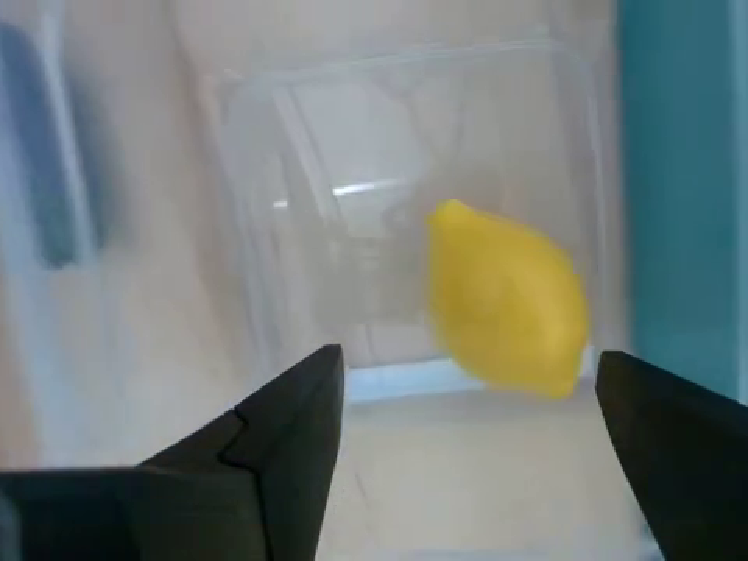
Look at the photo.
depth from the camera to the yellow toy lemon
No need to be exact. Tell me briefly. Somewhere near 14 centimetres.
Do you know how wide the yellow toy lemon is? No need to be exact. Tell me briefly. Maybe 4 centimetres.
